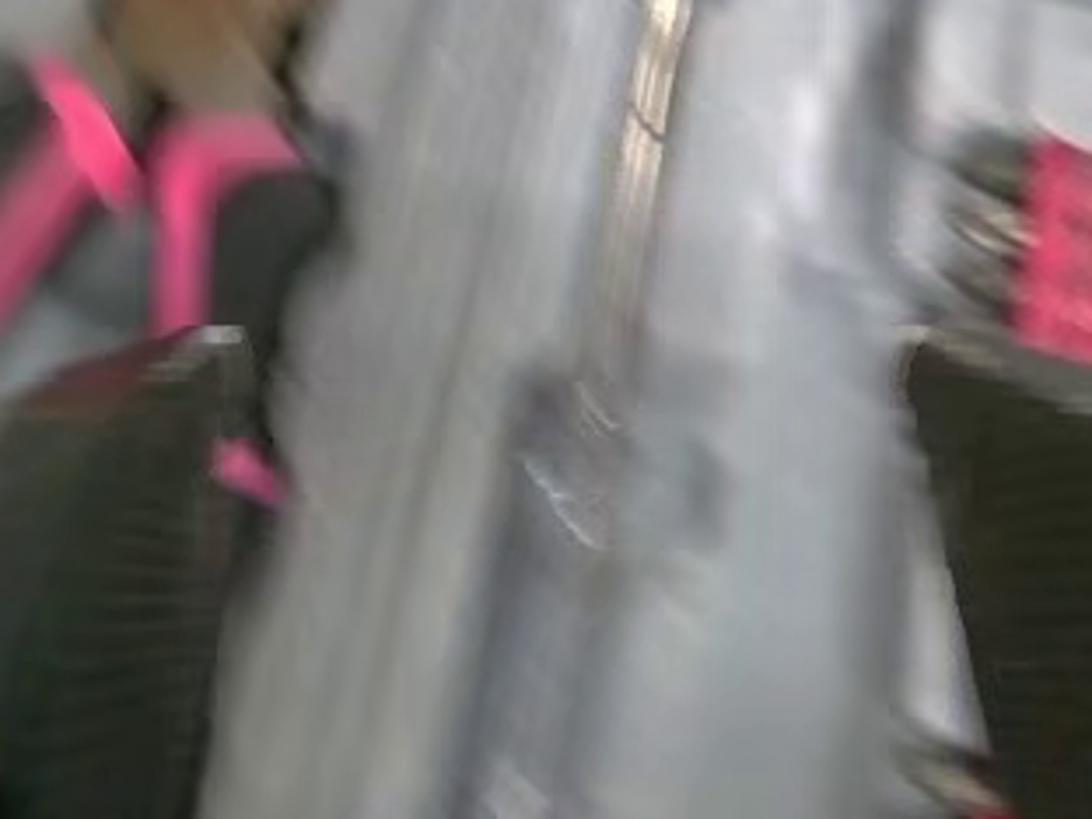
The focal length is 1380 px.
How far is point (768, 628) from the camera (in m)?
0.159
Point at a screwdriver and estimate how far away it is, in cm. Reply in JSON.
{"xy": [561, 582], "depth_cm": 15.5}
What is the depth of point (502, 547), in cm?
15.6
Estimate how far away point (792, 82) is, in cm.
17.9
